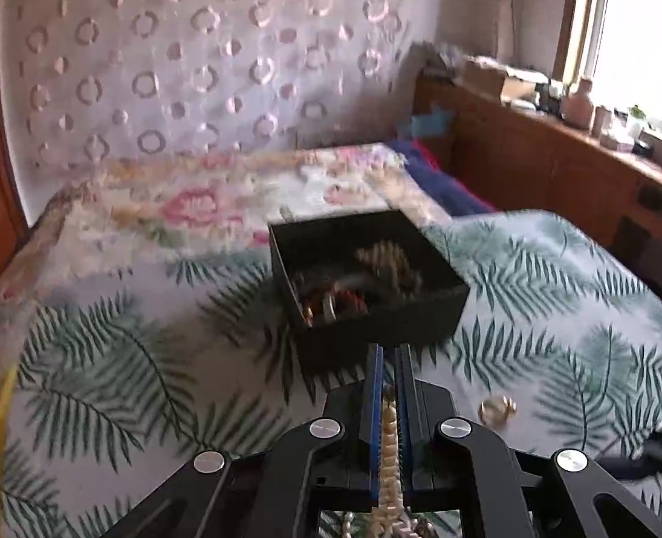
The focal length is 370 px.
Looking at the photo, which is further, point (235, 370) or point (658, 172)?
point (658, 172)

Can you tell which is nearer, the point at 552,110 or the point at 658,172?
the point at 658,172

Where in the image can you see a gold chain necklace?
(391, 456)

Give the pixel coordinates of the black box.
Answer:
[372, 275]

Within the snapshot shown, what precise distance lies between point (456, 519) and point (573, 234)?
1.387 ft

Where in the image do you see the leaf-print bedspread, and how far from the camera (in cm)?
(571,347), 27.8 cm

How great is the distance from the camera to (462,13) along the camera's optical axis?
1.856 meters

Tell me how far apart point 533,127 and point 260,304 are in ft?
5.026

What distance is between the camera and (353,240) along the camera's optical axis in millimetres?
348

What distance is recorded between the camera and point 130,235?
90.9 centimetres

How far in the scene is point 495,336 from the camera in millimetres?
294

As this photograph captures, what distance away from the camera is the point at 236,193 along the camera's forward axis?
114.7cm

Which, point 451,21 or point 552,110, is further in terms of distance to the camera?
point 451,21

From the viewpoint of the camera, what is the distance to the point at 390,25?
179.7cm

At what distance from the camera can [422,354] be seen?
280mm

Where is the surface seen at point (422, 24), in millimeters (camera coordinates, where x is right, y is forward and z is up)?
(502, 1856, 1489)

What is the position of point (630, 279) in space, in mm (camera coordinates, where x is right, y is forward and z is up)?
(369, 353, -15)

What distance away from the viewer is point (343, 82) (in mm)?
1939

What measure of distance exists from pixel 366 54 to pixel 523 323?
6.621 feet

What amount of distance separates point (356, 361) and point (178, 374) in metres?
0.136

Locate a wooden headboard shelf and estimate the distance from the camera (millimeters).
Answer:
(601, 154), 1067 millimeters

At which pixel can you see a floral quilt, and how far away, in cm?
[208,196], 111.3 cm
